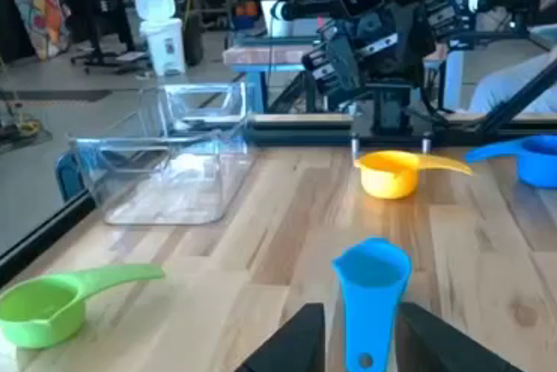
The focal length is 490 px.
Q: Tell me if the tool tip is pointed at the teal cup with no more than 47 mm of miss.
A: No
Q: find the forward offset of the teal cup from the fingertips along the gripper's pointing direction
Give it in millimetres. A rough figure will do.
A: 288
